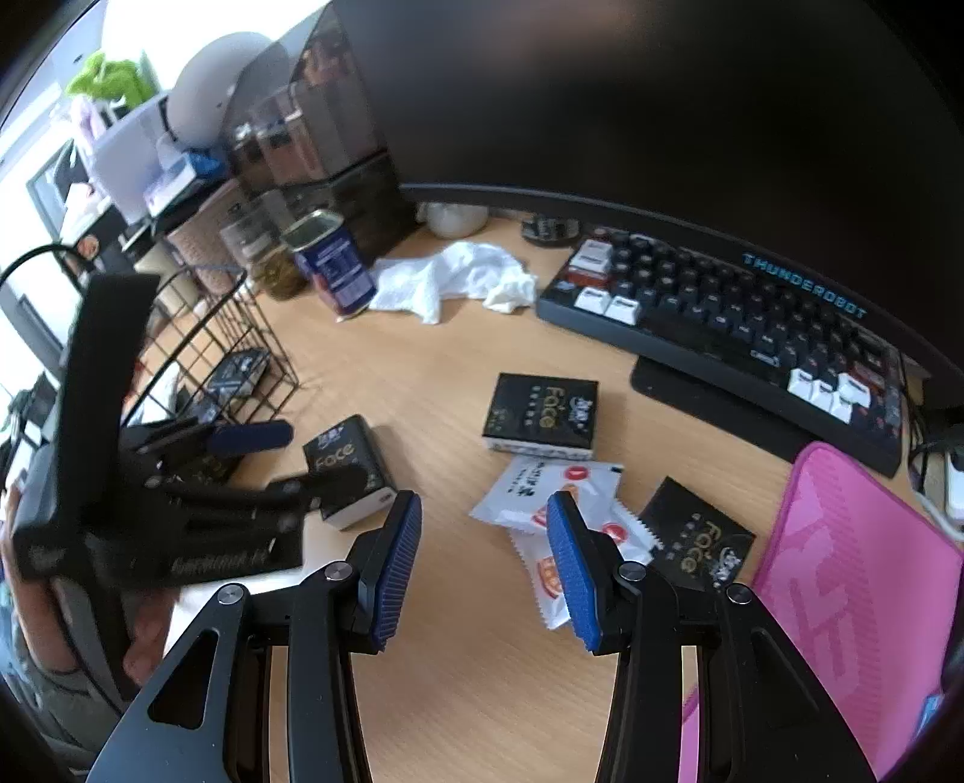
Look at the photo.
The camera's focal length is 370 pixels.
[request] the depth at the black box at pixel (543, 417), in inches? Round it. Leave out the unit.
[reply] 8
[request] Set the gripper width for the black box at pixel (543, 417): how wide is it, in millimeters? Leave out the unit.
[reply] 61
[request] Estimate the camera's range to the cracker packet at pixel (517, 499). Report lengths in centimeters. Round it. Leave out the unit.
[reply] 18
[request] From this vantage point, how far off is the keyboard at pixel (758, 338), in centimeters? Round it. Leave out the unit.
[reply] 20
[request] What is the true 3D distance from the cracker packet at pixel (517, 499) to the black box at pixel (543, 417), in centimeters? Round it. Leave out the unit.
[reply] 5
